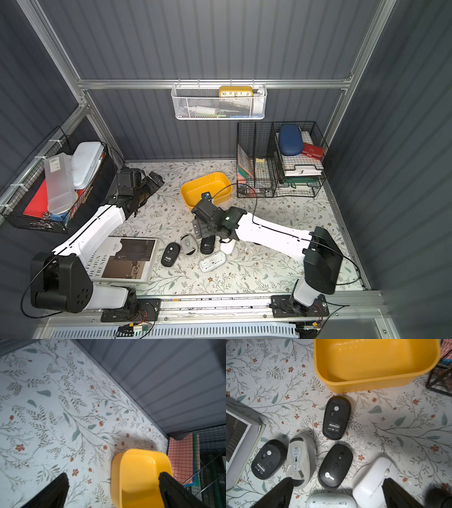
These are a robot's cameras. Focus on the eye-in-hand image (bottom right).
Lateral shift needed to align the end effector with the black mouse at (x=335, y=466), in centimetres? left 0.8
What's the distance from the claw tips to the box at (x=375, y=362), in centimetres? 28.7
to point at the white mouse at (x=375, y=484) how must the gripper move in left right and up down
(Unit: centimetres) right 7.3 and down 10.1
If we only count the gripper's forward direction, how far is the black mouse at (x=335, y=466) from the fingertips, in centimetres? 9.5
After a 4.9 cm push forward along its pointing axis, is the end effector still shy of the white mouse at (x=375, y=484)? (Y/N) Y.
